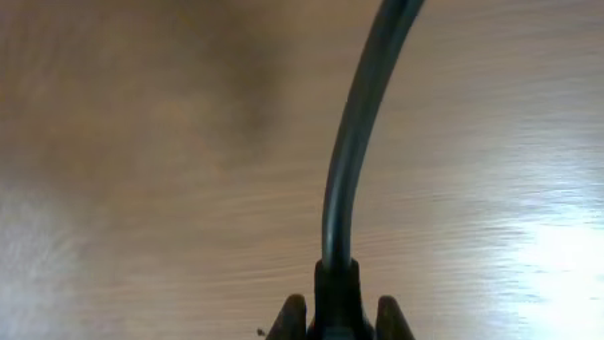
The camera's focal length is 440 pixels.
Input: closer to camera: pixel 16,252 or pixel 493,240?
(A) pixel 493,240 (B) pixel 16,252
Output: A
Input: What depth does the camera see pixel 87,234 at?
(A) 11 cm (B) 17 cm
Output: B
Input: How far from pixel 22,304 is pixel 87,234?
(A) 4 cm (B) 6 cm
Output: B
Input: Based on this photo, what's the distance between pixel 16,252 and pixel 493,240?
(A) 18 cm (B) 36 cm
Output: A
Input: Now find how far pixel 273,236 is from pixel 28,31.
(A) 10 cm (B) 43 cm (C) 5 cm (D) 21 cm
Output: A
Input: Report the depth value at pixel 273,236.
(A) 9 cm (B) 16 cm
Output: B
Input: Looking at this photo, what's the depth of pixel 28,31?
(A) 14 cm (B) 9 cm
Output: A
